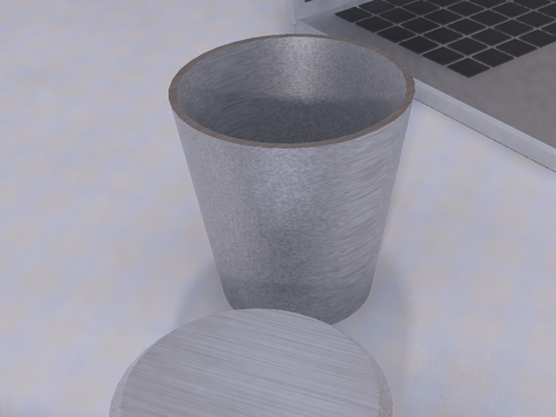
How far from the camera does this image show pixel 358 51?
0.35m

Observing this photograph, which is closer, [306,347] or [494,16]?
[306,347]

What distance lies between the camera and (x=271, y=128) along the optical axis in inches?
14.58

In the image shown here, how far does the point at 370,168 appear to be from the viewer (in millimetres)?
304

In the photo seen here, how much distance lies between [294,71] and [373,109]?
36 mm

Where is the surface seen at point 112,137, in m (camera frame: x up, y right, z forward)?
(0.036, -0.085, 0.472)

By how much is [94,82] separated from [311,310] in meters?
0.24

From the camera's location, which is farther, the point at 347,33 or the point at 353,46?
the point at 347,33

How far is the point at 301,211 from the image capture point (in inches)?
12.04

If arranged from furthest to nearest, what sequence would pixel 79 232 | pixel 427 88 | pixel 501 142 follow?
pixel 427 88 → pixel 501 142 → pixel 79 232

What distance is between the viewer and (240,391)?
0.904 feet

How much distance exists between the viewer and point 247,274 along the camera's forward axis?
0.33 m

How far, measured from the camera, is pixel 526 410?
1.022 ft

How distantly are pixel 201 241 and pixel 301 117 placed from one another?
0.07 metres

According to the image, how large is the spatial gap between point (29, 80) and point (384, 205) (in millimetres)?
279

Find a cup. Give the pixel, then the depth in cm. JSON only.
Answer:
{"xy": [294, 195], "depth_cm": 30.0}

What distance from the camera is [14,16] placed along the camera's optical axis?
606 millimetres

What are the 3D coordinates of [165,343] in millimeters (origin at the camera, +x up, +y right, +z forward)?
(-43, -36, 294)
